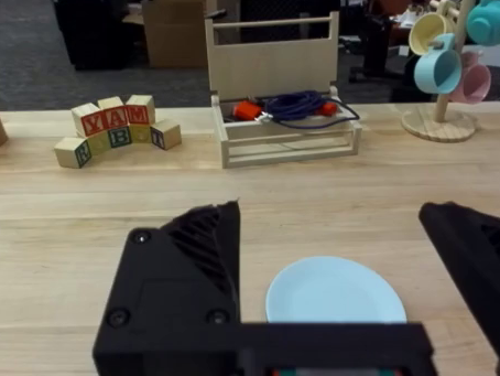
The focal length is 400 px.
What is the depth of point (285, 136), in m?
0.521
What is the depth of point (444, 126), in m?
0.583
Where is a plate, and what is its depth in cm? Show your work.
Pixel: (327, 289)
Edge pixels: (269, 289), (393, 290)
Apparent size = √((393 - 269)² + (290 - 289)²) = 124 px
Physical size ≈ 10.8 cm
Depth = focal length · physical size / apparent size = 400 · 10.8 / 124 = 34.8 cm
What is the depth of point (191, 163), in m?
0.534
